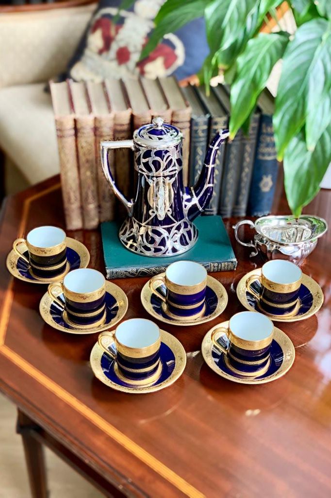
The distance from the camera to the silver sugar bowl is 118 centimeters.
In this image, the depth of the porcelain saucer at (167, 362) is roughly 99 centimeters.
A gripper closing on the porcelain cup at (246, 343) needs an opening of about 8 centimeters.
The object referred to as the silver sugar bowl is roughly 12 centimeters long.
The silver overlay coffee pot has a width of 18 centimeters.
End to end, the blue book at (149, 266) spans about 17 centimeters.
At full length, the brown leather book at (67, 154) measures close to 20 centimeters.
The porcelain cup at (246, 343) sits 96 centimeters from the camera.
